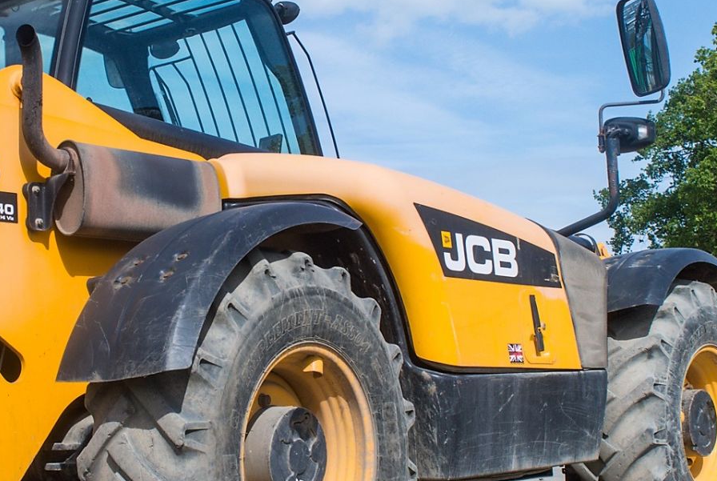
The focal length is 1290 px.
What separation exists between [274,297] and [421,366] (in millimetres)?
1120

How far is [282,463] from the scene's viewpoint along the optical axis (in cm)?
439

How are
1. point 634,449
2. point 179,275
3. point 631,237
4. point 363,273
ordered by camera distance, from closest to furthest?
point 179,275, point 363,273, point 634,449, point 631,237

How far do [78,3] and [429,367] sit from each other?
2.04m

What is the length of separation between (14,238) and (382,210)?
158cm

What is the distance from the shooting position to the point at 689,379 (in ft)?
24.3

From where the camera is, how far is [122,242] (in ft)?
15.4

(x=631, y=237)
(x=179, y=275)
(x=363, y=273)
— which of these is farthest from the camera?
(x=631, y=237)

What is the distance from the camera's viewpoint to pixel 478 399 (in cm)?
545

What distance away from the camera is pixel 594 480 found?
6431 millimetres

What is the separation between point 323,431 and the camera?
477 centimetres

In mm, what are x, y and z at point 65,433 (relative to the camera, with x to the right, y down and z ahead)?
(-1043, 687, 4503)

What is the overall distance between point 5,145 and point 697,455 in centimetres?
436

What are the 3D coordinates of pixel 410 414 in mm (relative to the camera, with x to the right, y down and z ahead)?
(196, 674, 4993)

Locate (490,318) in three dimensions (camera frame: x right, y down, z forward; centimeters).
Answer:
(57, 34, 564)

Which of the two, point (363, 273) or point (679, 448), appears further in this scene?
point (679, 448)

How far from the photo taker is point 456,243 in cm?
554

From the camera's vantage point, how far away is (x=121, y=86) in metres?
5.19

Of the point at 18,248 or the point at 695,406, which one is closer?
the point at 18,248

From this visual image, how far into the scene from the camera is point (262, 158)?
524 centimetres

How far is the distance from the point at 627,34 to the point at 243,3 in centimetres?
178

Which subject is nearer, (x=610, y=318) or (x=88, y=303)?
(x=88, y=303)

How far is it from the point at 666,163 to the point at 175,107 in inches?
1787
